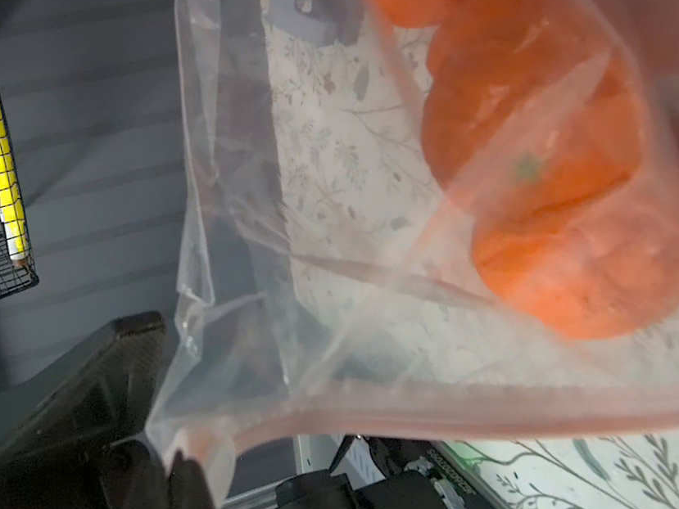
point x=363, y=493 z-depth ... 45 cm
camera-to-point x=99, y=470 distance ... 16 cm
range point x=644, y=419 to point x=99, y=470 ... 20 cm
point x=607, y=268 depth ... 22 cm
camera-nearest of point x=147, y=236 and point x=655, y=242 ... point x=655, y=242
